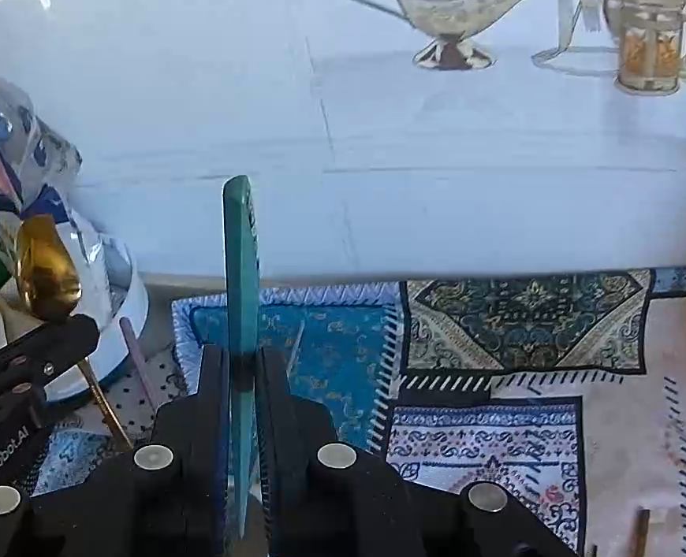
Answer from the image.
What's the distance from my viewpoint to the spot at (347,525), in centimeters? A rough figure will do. About 7 cm
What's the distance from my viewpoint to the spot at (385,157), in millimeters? About 363 mm
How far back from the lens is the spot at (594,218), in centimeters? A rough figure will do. About 36 cm
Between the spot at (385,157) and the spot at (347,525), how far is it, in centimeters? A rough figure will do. About 32 cm
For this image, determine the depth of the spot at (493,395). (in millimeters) About 407 mm
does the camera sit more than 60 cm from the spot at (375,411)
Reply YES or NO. NO
